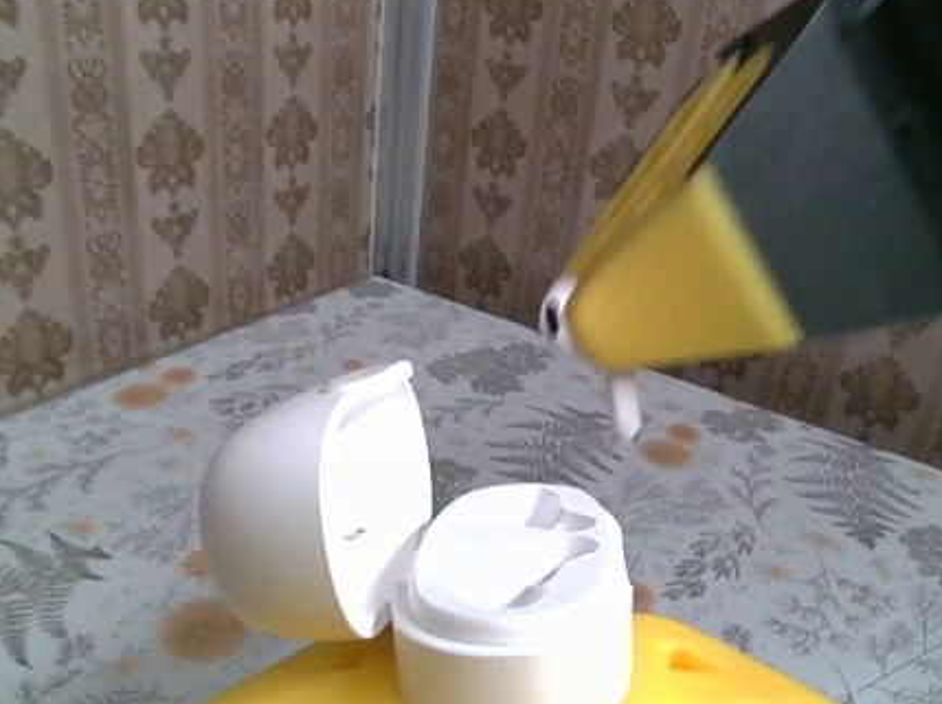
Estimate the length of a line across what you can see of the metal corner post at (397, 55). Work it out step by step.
Actual span ≈ 5.8 cm
Edge pixels: (378, 54), (433, 58)
Apparent span = √((433 − 378)² + (58 − 54)²) = 55 px
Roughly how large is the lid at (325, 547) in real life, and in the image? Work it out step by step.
Actual span ≈ 2.0 cm
Edge pixels: (295, 398), (345, 639)
Apparent span = √((345 − 295)² + (639 − 398)²) = 246 px
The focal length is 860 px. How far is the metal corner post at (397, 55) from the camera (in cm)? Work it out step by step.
Distance = focal length × actual span / apparent span = 860 × 5.8 / 55 = 90.7 cm
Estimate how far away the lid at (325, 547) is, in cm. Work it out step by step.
Distance = focal length × actual span / apparent span = 860 × 2.0 / 246 = 7.0 cm
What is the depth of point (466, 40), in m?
0.874
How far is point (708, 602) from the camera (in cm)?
51.7
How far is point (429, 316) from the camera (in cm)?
86.4
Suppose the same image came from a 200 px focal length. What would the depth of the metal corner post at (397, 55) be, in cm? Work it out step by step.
Distance = focal length × actual span / apparent span = 200 × 5.8 / 55 = 21.1 cm
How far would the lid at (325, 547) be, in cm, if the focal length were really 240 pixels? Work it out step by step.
Distance = focal length × actual span / apparent span = 240 × 2.0 / 246 = 2.0 cm
